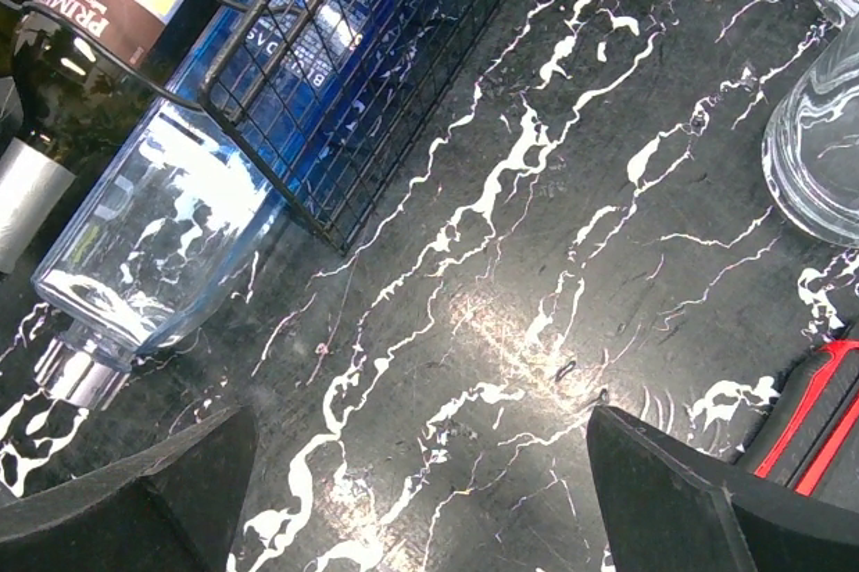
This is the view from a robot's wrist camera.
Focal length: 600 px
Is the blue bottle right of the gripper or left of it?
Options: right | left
left
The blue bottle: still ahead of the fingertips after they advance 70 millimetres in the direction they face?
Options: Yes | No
Yes
